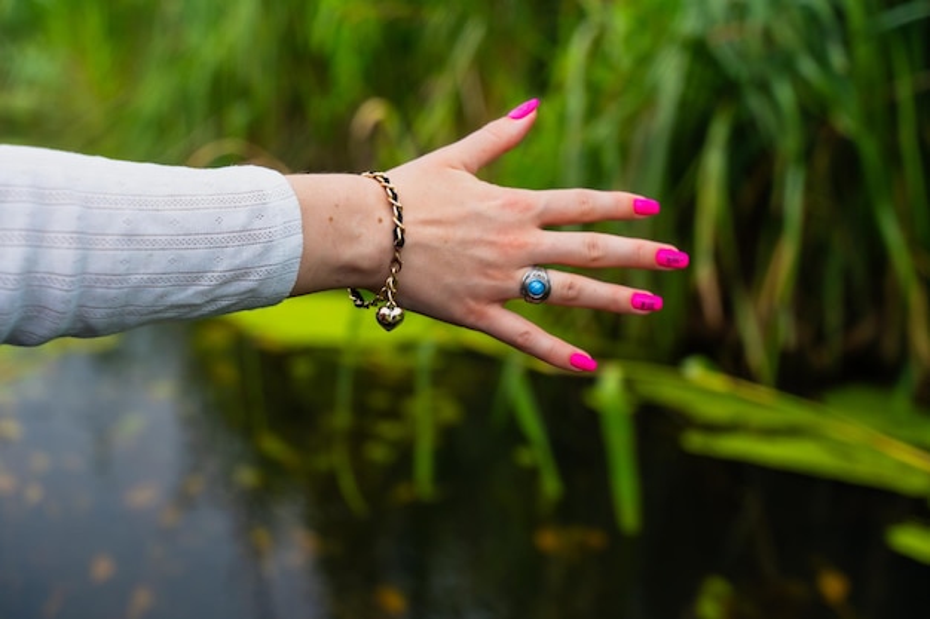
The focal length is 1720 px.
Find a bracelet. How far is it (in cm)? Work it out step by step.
Position in the image: (389, 287)
Edge pixels: (385, 330), (389, 180)
Span in the image = √((389 − 385)² + (330 − 180)²) = 150 px
True span ≈ 8.4 cm
Depth = focal length × true span / span in the image = 1720 × 8.4 / 150 = 96.3 cm
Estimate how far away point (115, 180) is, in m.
0.889
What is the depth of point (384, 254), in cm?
95.1
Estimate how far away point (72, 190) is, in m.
0.877
